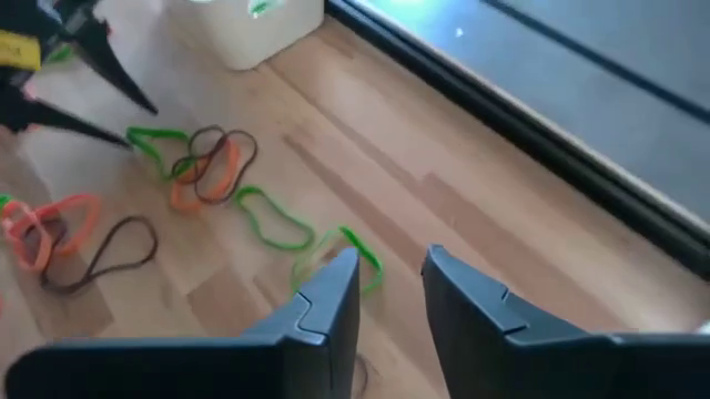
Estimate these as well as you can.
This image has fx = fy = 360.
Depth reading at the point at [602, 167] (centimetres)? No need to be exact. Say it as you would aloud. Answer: twenty-seven centimetres
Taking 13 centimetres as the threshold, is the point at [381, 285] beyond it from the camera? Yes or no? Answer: yes
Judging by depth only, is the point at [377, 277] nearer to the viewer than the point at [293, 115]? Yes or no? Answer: yes
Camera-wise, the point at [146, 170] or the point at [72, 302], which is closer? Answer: the point at [72, 302]
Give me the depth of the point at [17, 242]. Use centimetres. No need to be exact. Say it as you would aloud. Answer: twenty-eight centimetres
